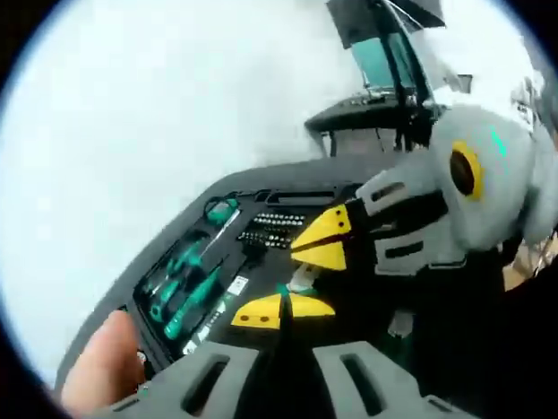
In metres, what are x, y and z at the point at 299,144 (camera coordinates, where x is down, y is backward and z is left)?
(-0.350, -0.989, -0.110)

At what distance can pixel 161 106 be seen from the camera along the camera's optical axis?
1.405 feet

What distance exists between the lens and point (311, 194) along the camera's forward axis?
260 mm

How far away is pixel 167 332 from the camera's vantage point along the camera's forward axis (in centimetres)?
14.3

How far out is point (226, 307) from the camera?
155mm

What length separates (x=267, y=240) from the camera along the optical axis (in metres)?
0.21

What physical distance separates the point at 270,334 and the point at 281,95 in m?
1.01

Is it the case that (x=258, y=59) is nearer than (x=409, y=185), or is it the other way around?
(x=409, y=185)

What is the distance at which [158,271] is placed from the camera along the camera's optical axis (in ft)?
0.81

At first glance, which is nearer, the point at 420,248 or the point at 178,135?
the point at 420,248

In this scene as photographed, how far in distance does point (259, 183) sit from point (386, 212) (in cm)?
35.6

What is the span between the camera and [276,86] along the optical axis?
2.671 ft

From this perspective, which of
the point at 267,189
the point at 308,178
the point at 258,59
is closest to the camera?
the point at 267,189

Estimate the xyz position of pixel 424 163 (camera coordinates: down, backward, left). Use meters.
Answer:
(-0.032, -0.099, -0.099)

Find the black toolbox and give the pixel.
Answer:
[262, 188]

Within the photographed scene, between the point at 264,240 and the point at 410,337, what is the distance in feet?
0.58

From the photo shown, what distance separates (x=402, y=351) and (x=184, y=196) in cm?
60.1

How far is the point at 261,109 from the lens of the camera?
0.76m
